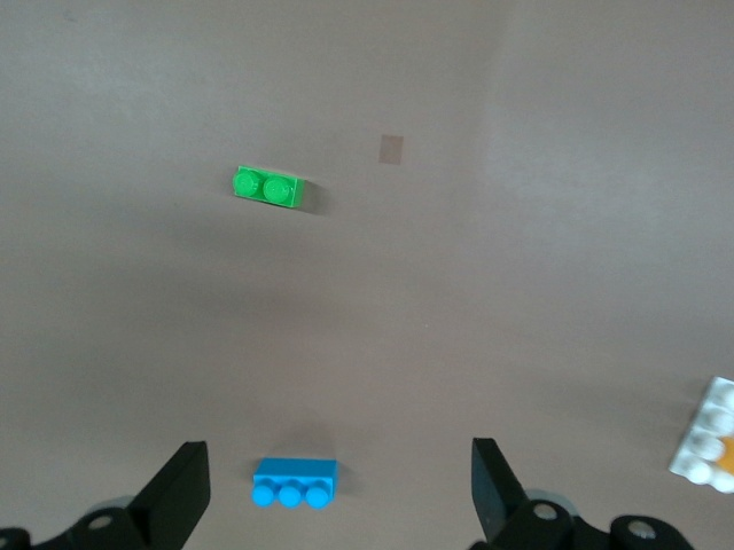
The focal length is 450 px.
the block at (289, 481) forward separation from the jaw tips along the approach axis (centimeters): 34.9
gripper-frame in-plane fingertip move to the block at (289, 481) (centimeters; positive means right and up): [-8.7, -21.1]
